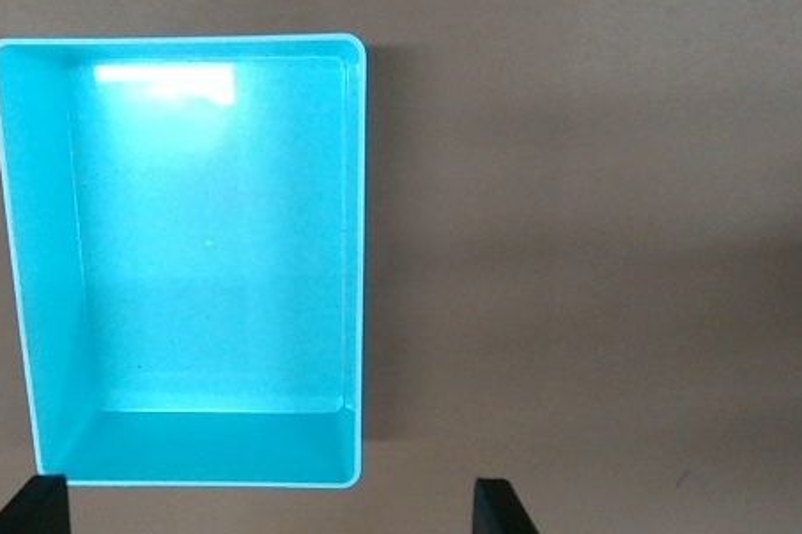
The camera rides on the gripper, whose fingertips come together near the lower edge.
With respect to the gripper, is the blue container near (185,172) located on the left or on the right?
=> left
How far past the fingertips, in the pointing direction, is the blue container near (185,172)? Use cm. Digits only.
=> 40.0
